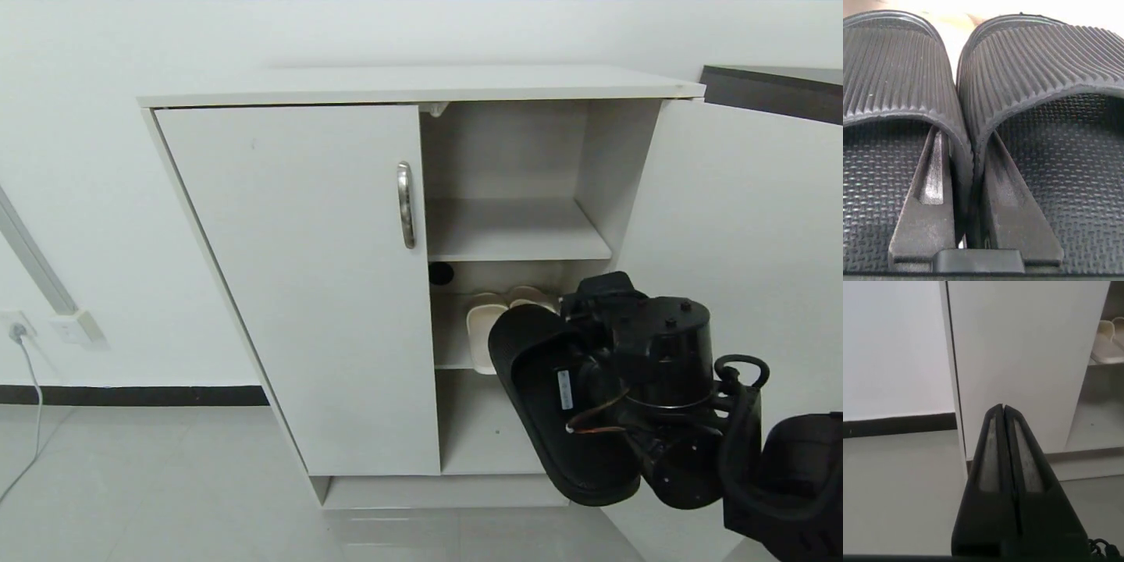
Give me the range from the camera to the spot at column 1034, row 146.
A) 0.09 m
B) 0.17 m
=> B
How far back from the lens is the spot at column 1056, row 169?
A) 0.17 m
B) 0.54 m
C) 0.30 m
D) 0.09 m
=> A
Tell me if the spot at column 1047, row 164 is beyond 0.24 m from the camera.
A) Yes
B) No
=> B
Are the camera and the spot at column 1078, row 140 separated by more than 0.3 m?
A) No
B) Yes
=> A
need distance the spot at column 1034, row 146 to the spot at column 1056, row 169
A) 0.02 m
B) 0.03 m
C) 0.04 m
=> A
